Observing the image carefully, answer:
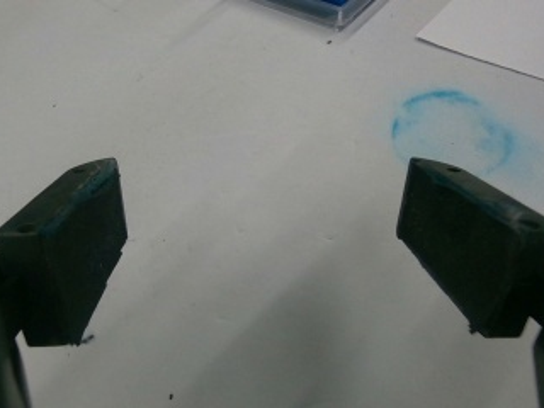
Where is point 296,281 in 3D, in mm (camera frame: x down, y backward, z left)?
(29, -140, -9)

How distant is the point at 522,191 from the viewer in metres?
0.14

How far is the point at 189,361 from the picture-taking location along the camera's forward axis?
13.1 centimetres

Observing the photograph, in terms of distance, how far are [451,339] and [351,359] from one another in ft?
0.11

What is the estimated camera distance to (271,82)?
0.20m

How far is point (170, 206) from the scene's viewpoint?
166mm

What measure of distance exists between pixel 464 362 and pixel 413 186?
6.2cm

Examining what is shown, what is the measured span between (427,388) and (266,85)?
15.2 centimetres

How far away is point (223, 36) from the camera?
0.22 metres

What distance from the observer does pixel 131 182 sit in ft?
0.58

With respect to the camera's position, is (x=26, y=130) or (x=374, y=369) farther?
(x=26, y=130)

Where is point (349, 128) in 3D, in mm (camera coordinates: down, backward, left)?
(-35, -173, -35)

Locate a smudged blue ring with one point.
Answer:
(451, 131)

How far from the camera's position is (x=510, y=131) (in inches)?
6.25

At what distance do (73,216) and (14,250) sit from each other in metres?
0.01

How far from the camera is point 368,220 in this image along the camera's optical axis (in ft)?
0.49

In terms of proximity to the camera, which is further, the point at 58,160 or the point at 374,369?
the point at 58,160

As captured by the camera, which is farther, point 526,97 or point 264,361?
point 526,97
